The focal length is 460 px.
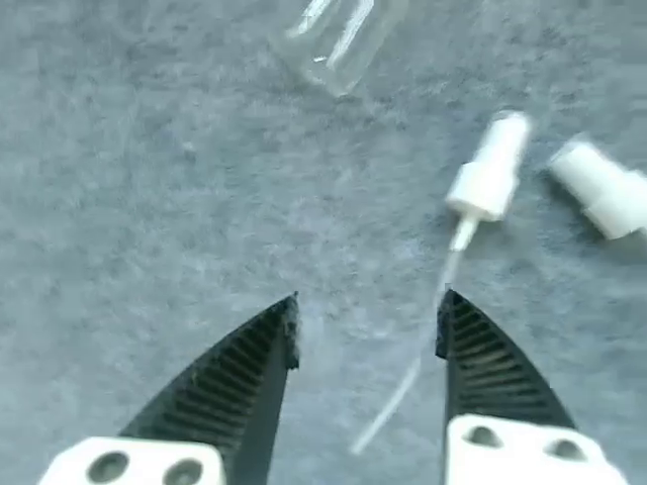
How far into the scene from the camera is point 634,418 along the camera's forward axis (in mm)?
186

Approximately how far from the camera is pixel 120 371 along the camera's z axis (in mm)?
229

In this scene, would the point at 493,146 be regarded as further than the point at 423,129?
No

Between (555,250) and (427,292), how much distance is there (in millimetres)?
55

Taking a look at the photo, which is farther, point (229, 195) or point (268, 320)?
point (229, 195)

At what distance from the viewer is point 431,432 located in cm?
20.1

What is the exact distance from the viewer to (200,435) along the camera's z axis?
0.263 feet

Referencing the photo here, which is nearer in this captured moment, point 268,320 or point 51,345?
point 268,320

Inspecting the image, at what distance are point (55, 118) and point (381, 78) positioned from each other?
168mm

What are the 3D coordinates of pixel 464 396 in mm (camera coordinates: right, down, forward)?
(28, 30, 90)

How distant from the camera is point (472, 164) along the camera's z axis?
183 millimetres

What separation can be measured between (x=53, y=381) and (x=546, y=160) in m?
0.26

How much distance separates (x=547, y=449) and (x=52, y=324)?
0.24 m

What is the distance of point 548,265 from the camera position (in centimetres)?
19.2

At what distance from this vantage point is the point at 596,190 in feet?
0.58

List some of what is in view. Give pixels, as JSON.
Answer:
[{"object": "uncapped clear bottle", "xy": [339, 41]}]

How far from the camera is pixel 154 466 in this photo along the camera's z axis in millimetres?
70

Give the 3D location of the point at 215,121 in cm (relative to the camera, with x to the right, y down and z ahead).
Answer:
(-5.1, -5.8, 22.0)
